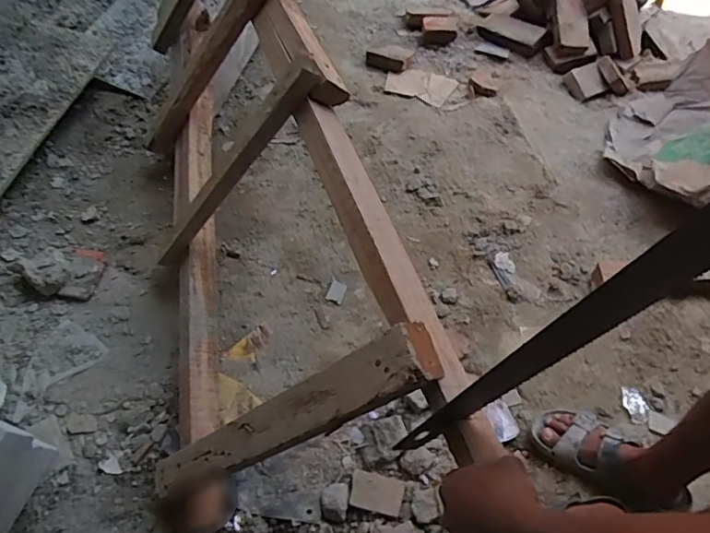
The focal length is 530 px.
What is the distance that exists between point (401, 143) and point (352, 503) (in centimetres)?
87.4

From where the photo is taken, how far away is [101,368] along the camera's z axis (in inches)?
38.70

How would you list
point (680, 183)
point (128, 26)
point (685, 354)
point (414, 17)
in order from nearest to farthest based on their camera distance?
point (685, 354) → point (680, 183) → point (128, 26) → point (414, 17)

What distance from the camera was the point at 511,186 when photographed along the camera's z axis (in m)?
1.302

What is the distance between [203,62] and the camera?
1011 millimetres

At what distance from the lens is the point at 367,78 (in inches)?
59.21

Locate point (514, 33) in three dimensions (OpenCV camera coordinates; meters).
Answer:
(0.491, -0.715, 1.635)

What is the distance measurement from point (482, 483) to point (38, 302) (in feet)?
3.154

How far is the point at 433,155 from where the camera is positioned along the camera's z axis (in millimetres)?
1351

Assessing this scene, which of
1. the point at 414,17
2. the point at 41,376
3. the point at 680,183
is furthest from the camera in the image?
the point at 414,17

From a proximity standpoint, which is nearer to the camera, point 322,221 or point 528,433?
point 528,433

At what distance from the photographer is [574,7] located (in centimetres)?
160.2

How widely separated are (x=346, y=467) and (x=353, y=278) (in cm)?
38.4

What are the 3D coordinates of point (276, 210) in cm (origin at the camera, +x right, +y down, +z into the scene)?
(-17.8, -12.6, 120.1)

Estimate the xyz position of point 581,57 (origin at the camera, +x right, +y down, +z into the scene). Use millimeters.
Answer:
(675, -623, 1588)

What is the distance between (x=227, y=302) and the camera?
1070mm

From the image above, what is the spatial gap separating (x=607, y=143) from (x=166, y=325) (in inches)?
47.31

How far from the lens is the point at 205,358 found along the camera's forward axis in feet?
3.046

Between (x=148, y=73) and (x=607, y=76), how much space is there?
1291mm

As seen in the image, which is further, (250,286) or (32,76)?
(32,76)

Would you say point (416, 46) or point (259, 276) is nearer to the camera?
point (259, 276)

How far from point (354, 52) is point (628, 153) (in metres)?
0.819

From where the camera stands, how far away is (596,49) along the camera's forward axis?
1.590m
